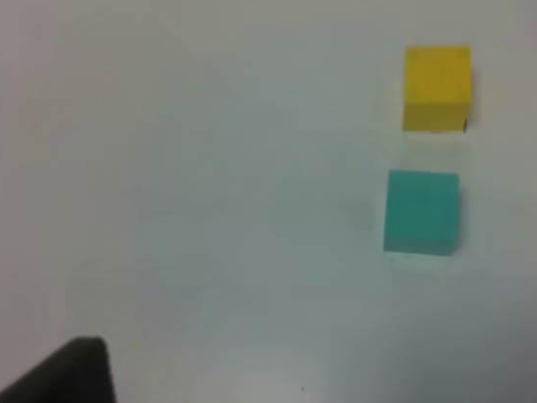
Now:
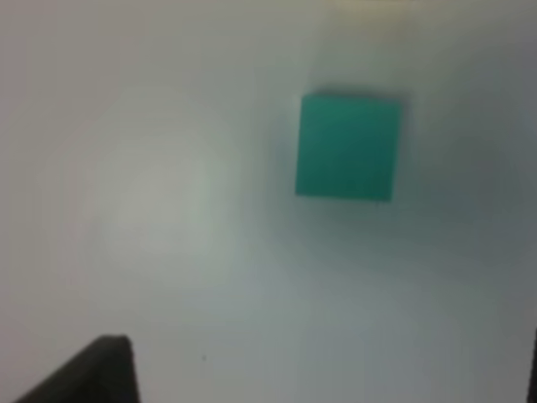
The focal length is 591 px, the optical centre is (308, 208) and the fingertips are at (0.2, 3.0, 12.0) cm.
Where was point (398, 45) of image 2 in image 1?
[454, 157]
